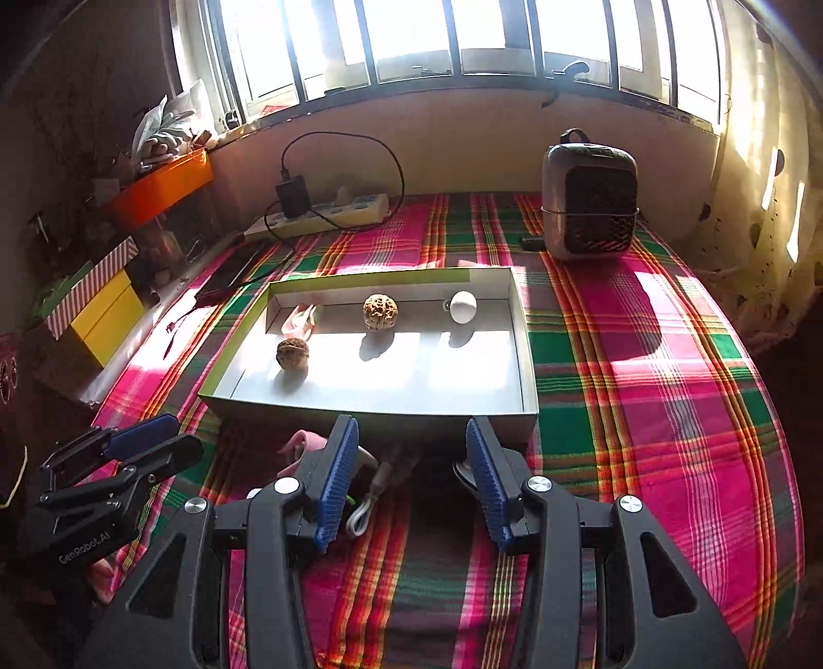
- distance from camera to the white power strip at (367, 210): 17.5 inches
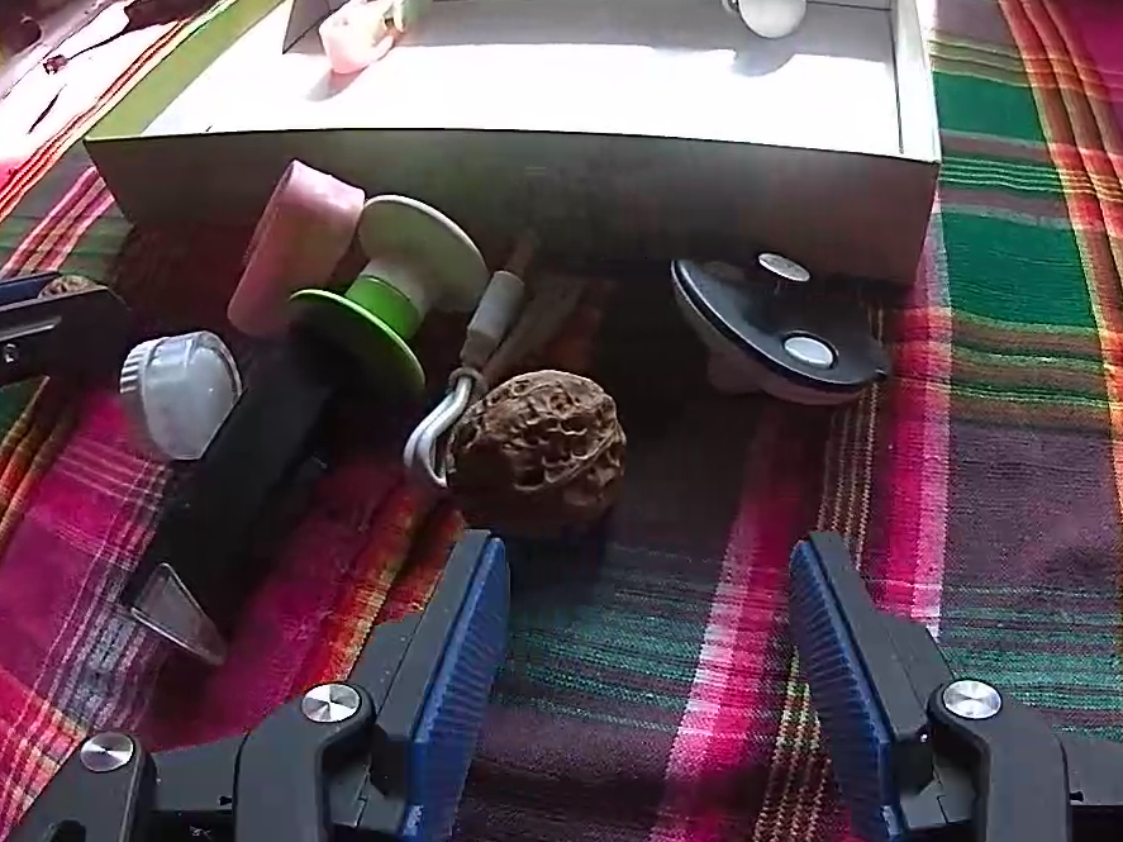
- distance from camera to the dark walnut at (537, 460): 4.9 inches
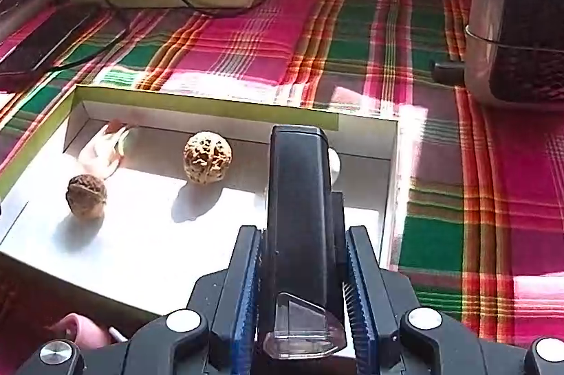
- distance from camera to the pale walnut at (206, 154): 9.9 inches
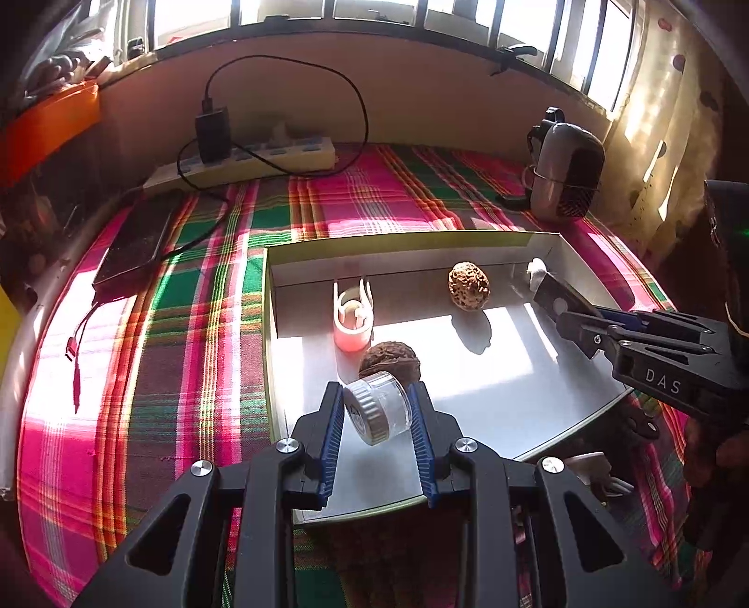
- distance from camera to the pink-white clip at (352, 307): 6.3 inches
